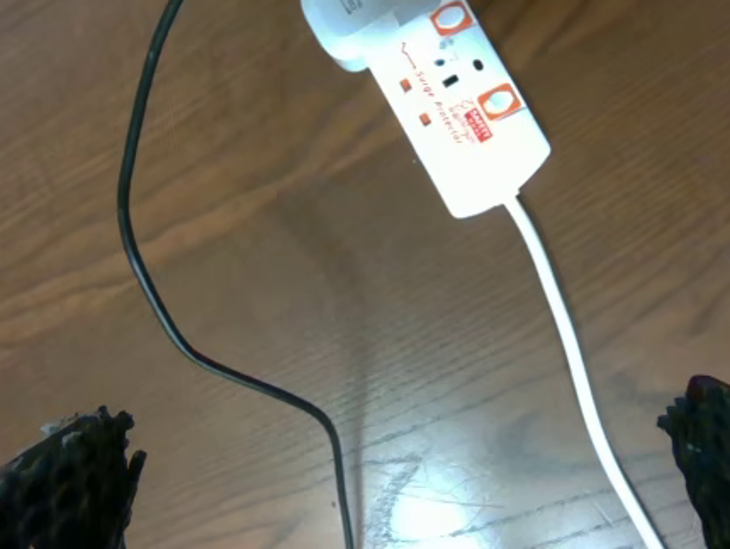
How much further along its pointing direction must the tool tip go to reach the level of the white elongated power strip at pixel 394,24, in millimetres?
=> Roughly 223 mm.
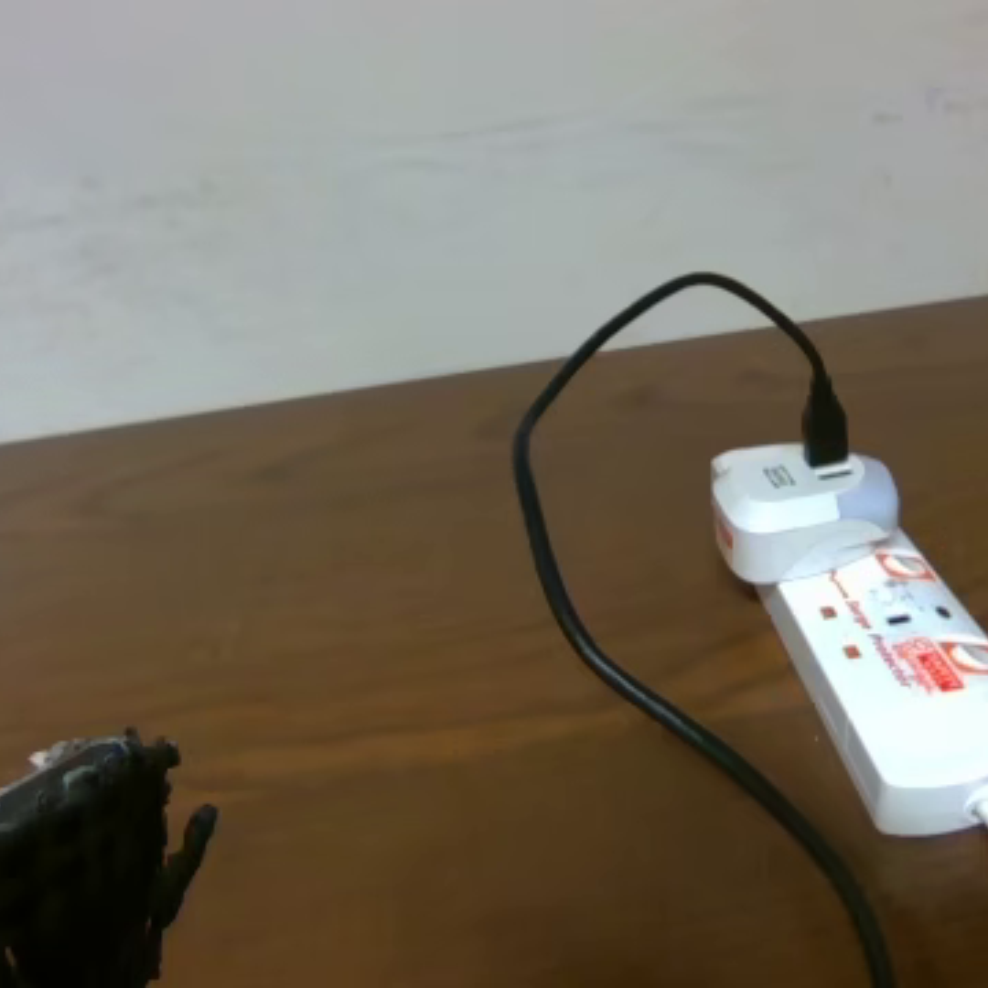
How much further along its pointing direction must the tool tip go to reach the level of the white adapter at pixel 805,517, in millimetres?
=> Roughly 232 mm.
